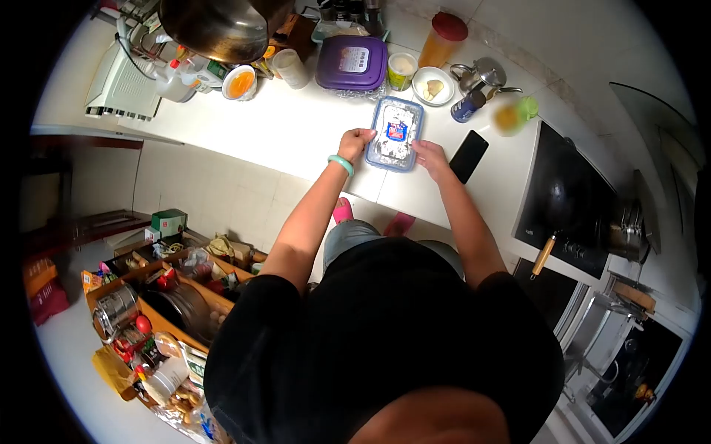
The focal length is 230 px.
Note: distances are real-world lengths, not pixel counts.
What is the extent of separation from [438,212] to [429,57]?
18.64 inches

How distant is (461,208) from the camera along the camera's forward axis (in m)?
0.445

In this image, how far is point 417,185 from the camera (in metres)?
0.630

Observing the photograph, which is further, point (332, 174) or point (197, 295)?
point (197, 295)

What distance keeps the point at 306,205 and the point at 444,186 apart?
11.81 inches

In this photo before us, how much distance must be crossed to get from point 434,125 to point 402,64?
0.217 metres

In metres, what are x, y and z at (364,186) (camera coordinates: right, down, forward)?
(-0.004, -0.097, 0.632)

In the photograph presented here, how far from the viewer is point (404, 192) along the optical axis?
0.633 meters

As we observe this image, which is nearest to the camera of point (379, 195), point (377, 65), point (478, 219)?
point (478, 219)

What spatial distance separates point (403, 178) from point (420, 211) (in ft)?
0.356

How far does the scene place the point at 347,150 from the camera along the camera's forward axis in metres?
0.471

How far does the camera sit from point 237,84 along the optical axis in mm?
526

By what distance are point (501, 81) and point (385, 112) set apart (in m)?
0.357

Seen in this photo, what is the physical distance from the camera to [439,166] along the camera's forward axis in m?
0.489

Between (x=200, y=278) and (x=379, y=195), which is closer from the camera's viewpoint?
(x=379, y=195)

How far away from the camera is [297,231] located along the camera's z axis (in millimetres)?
385

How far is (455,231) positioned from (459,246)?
31 millimetres

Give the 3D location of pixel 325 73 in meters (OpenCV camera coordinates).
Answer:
(-0.102, -0.370, 0.474)

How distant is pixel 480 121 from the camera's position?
26.59 inches

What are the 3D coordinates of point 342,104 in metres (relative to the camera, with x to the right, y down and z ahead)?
(-0.068, -0.342, 0.597)

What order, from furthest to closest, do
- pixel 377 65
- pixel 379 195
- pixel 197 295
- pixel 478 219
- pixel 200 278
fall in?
1. pixel 200 278
2. pixel 197 295
3. pixel 379 195
4. pixel 377 65
5. pixel 478 219

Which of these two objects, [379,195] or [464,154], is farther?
[464,154]

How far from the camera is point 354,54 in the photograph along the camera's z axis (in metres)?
0.468
